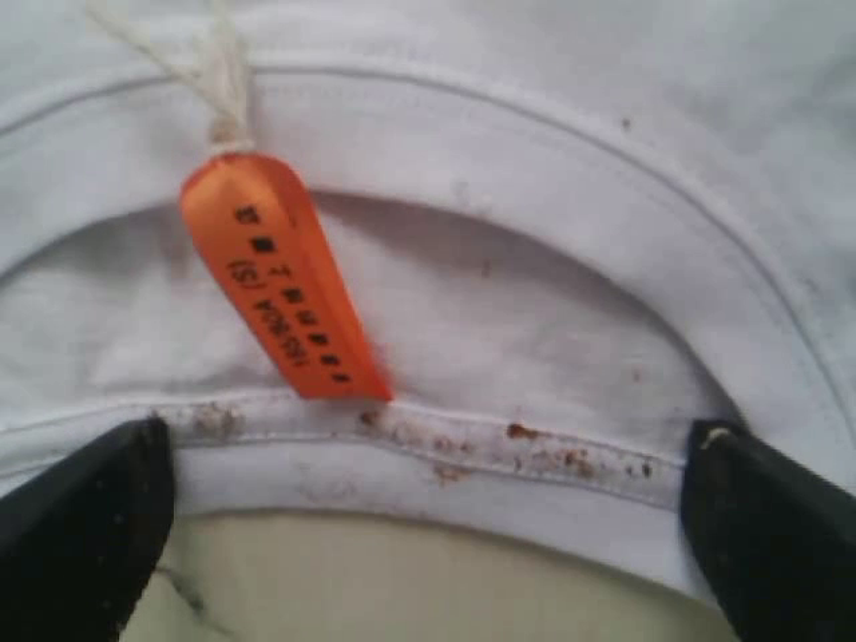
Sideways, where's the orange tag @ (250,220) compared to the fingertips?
Maybe 24 mm to the left.

